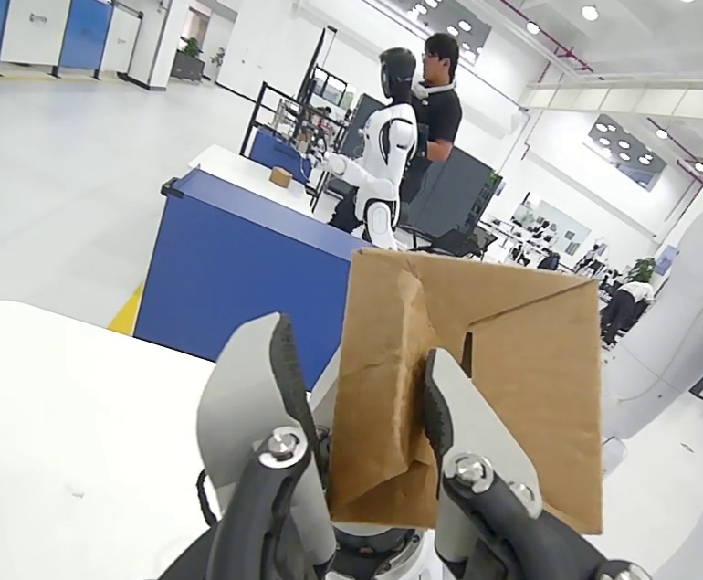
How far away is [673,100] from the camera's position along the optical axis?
6.215 metres

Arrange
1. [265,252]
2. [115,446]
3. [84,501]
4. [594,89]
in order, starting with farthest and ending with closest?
[594,89], [265,252], [115,446], [84,501]

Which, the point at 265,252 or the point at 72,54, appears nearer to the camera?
the point at 265,252

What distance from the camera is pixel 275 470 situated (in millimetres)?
83

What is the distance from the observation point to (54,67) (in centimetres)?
544.1

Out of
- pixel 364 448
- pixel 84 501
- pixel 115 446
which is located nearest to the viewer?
pixel 364 448

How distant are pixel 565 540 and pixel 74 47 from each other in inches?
273.15

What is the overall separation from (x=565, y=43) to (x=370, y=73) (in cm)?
320.3

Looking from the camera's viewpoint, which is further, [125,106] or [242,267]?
[125,106]

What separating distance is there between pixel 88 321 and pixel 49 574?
171.5 cm

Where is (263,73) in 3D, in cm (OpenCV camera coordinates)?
(-138.6, -342.3, 768.6)

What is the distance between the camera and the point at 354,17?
7.406m

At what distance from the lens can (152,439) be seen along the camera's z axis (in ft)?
1.707

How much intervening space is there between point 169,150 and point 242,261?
4.272m

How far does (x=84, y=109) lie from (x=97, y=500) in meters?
5.406

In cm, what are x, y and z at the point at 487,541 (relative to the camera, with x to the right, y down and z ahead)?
(2.5, 4.7, 7.4)

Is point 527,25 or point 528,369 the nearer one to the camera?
point 528,369

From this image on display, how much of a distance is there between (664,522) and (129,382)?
3241 millimetres

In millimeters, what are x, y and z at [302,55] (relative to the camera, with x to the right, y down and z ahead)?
(-752, -3678, 7583)

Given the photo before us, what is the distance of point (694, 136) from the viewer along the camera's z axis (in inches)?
264.13

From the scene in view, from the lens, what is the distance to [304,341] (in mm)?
1194

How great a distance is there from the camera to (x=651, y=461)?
315.3 cm

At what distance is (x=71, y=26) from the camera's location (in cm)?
539.4
